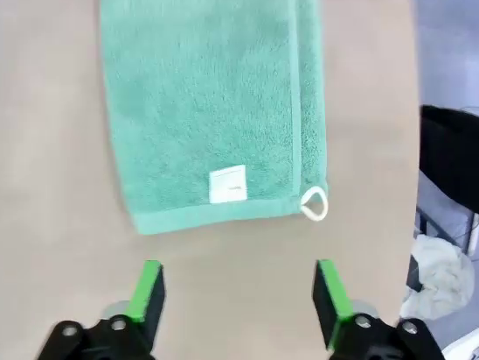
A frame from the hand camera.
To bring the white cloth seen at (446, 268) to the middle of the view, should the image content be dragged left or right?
Left
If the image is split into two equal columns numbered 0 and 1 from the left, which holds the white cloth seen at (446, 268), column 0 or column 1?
Column 1
